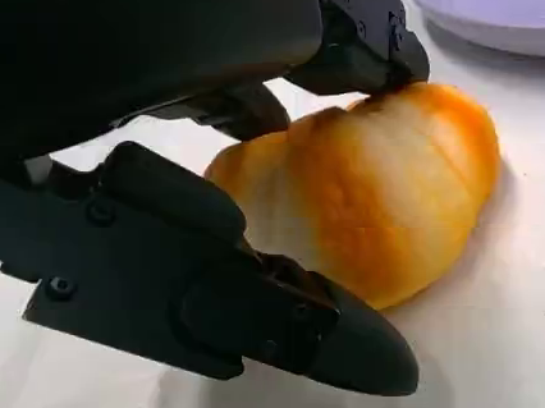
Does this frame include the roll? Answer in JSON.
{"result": true}
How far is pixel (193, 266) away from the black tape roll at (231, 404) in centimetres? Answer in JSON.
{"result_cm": null}
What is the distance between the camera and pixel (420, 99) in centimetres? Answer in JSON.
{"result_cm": 14.5}
